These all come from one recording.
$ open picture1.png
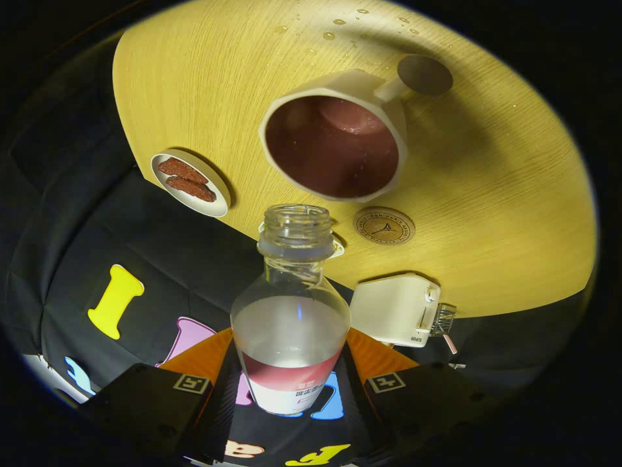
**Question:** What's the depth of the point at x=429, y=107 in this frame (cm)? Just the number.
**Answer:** 12.4

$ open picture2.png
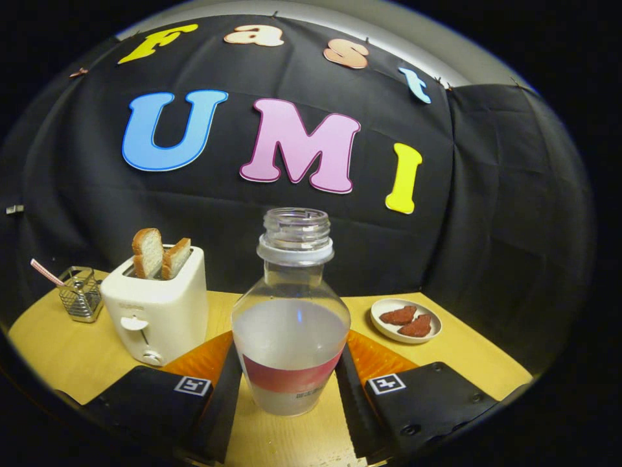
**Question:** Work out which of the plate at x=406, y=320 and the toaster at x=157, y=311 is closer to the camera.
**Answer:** toaster

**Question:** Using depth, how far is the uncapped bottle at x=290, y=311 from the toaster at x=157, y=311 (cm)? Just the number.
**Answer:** 18.2

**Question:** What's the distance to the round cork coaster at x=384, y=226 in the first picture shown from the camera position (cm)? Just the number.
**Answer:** 29.8

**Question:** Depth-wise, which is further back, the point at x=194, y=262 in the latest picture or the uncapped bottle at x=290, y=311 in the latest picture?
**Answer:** point at x=194, y=262 in the latest picture

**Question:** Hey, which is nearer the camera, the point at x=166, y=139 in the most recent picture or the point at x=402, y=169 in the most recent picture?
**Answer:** point at x=166, y=139 in the most recent picture

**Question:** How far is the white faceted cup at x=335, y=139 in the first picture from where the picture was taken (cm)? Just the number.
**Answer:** 16.3

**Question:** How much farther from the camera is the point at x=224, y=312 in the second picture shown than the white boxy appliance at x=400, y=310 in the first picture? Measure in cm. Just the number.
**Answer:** 6.2

